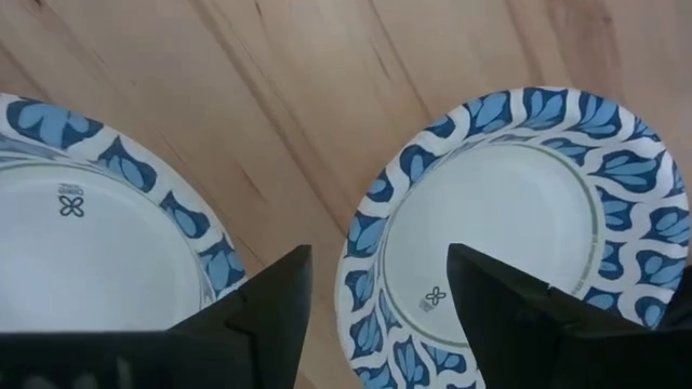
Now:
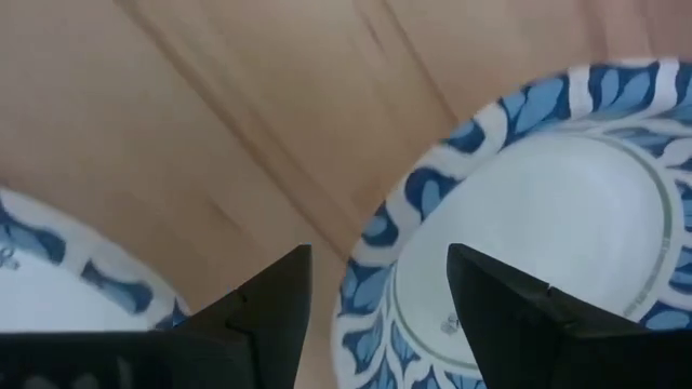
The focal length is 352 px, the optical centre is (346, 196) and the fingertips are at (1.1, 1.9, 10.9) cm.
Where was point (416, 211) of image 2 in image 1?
[407, 178]
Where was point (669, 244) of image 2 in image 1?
[597, 240]
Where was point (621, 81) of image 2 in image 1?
[543, 99]
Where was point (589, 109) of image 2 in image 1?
[524, 117]
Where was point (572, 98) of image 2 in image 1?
[512, 107]
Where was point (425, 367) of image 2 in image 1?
[405, 334]
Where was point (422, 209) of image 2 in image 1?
[411, 177]
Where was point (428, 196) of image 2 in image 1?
[415, 167]
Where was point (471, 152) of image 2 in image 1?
[446, 137]
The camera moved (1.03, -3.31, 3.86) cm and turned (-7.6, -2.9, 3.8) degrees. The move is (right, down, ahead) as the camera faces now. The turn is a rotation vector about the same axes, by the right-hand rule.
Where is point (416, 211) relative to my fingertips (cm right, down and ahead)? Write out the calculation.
In image 1: (407, 178)
Lens distortion: small
With the camera's turn undone = (407, 178) rotated by (7.6, 2.9, -3.8) degrees = (424, 125)
Disparity in y = 125 - 211 = -86 px
Pixels from centre = 125 - 196 = -71 px
Depth = (focal length * move down - pixels from centre * move ahead) / disparity = (352 * (-3.31) - (-71) * 3.86) / (-86) = (-1165.12 - (-274.06)) / (-86) = -891.06 / (-86) = 10.4 cm
Right of the camera = (x - centre x) * depth / focal length = (416 - 346) * 10.4 / 352 = 2.1 cm
Down from the camera = (y - centre y) * depth / focal length = (211 - 196) * 10.4 / 352 = 0.4 cm
Offset = (right, down, depth) - fingertips = (2.1, 0.4, 10.4) - (1.1, 1.9, 10.9) = (1.0, -1.5, -0.5) cm
Between the fingers? maybe
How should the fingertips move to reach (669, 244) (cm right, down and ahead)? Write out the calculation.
In image 1: (597, 240)
Lens distortion: small
With the camera's turn undone = (597, 240) rotated by (7.6, 2.9, -3.8) degrees = (625, 176)
Disparity in y = 176 - 244 = -68 px
Pixels from centre = 176 - 196 = -20 px
Depth = (focal length * move down - pixels from centre * move ahead) / disparity = (352 * (-3.31) - (-20) * 3.86) / (-68) = (-1165.12 - (-77.2)) / (-68) = -1087.92 / (-68) = 16.0 cm
Right of the camera ~ 14.9 cm
Down from the camera ~ 2.2 cm
Offset = (right, down, depth) - fingertips = (14.9, 2.2, 16.0) - (1.1, 1.9, 10.9) = (13.8, 0.3, 5.1) cm
Between the fingers? no
